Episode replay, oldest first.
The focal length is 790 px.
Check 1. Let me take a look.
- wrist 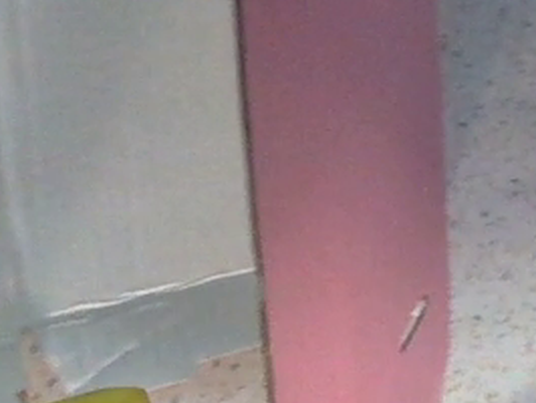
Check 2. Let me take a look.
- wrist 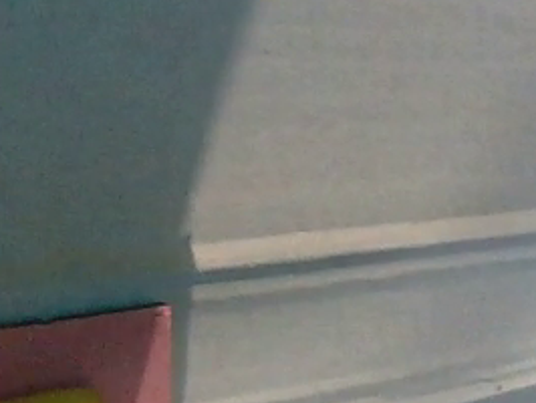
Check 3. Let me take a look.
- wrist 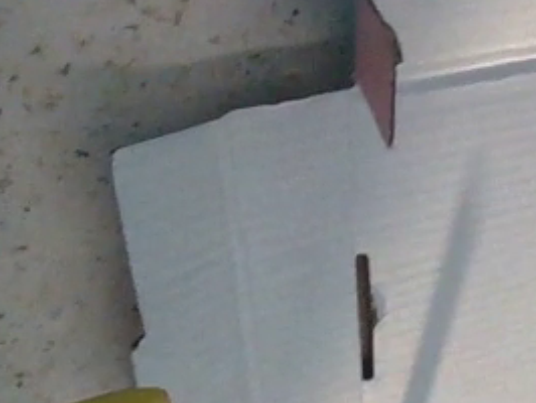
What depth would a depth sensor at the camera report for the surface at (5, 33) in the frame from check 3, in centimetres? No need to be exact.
Depth: 17 centimeters.

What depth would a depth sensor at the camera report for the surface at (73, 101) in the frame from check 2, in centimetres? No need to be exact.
Depth: 9 centimeters.

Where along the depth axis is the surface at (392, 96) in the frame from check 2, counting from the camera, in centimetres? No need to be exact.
The surface at (392, 96) in the frame from check 2 sits about 11 centimeters away.

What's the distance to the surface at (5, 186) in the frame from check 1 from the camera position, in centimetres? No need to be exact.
It's about 21 centimeters away.

